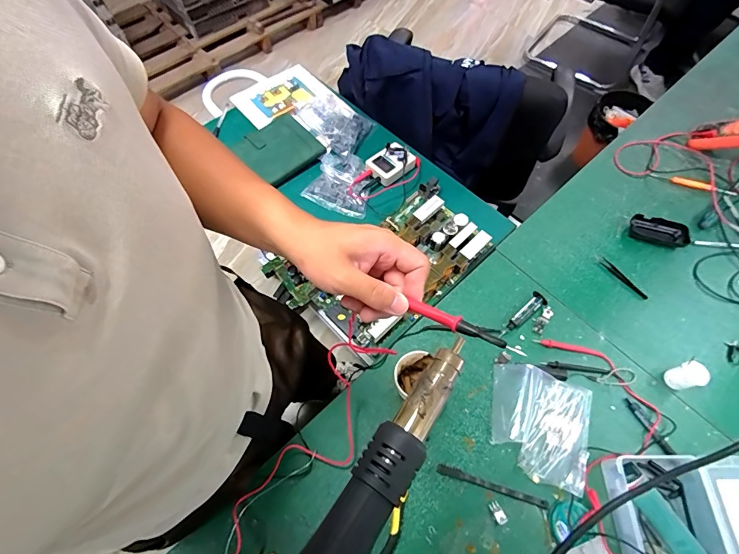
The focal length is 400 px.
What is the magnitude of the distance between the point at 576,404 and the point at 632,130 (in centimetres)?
74.6

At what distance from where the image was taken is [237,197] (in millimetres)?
371

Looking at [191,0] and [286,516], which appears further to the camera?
[191,0]

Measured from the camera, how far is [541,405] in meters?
0.657

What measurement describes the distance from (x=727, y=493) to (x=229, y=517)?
0.735 metres

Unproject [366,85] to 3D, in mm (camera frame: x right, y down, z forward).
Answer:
(-7, -433, 893)

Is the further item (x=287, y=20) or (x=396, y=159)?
(x=287, y=20)

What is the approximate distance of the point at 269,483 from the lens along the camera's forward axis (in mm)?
595

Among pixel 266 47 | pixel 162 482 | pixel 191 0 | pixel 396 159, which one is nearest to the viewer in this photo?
pixel 162 482

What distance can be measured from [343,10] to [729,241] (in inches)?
94.82

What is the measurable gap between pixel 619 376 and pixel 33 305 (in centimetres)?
78.1

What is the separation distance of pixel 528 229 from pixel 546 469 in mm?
446

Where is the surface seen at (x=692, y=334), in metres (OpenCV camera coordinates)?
(0.585, 0.104, 0.718)

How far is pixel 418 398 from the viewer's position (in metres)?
0.270

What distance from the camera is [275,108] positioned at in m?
0.970

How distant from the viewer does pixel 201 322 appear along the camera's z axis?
33.2cm

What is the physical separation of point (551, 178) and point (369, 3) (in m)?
1.580

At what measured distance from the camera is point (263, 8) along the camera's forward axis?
2.244m

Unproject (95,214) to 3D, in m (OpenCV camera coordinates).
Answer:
(-0.157, -0.036, 0.227)

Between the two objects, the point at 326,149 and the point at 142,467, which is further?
the point at 326,149

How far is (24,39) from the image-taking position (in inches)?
7.97

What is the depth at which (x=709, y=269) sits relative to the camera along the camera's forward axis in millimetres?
784

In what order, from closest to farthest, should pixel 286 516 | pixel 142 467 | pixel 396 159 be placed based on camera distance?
pixel 142 467 → pixel 286 516 → pixel 396 159
